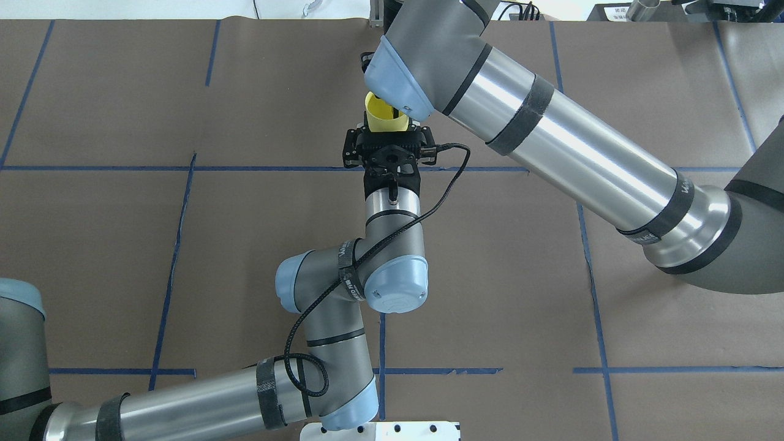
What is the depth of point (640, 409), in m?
0.74
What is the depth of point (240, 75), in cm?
97.6
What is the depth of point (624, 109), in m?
0.95
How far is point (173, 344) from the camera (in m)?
0.77
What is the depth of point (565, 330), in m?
0.79
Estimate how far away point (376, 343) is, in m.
0.78
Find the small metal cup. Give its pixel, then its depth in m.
(639, 10), 1.077 m
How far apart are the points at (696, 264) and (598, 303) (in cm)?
42.3
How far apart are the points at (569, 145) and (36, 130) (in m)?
1.09
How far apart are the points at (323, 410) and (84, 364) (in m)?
0.52
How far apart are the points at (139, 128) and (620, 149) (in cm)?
94.1
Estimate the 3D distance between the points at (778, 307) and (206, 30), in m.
1.34
